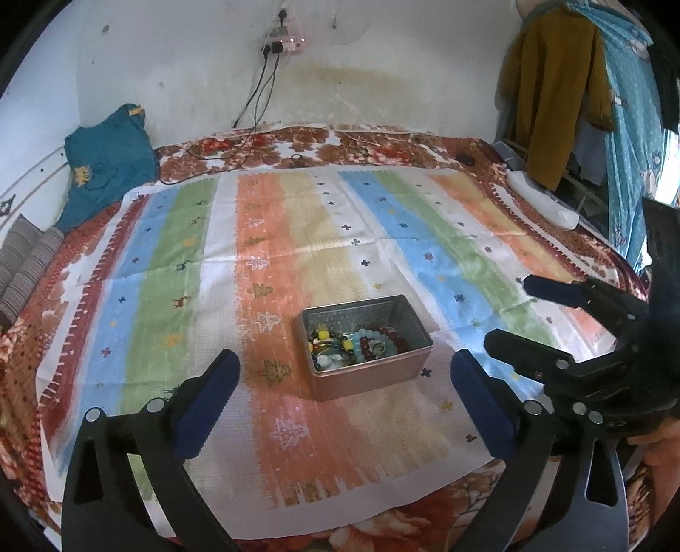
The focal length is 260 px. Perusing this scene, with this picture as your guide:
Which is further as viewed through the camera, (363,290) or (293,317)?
(363,290)

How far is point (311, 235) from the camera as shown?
520mm

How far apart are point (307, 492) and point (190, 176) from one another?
34.74 inches

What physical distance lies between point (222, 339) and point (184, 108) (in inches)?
39.89

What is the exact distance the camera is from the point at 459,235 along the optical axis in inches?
23.55

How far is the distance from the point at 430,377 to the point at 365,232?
1.094ft

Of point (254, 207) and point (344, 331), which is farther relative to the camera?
point (254, 207)

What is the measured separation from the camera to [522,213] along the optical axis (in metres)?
0.800

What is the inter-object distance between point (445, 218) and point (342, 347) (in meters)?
0.493

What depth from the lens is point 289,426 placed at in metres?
0.253

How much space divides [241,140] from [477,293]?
98.2 centimetres

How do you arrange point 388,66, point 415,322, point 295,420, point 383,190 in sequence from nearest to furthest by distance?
point 295,420 < point 415,322 < point 383,190 < point 388,66

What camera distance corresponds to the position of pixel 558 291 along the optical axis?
0.153m

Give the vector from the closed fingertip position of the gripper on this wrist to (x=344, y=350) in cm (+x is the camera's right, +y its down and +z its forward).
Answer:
(-0.1, 5.6, 20.0)

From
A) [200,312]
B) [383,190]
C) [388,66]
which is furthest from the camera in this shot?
[388,66]

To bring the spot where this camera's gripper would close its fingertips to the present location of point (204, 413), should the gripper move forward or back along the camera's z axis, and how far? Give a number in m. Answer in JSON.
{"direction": "back", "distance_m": 0.056}

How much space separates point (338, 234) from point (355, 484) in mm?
444

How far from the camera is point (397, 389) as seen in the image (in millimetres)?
304

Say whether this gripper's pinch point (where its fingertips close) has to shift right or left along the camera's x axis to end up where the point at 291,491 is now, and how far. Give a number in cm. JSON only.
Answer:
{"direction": "left", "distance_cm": 5.2}

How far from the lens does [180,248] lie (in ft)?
1.476

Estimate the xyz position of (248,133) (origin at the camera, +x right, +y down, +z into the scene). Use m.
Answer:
(-0.391, -0.597, 0.895)

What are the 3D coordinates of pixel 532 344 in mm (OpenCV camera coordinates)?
(98, 33, 108)

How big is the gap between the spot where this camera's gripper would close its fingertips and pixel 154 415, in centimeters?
9.4

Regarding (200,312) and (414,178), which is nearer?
(200,312)

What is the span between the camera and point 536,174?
845 millimetres

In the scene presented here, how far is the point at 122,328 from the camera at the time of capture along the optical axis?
300mm

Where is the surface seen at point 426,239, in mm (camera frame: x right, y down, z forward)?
(185, -92, 563)
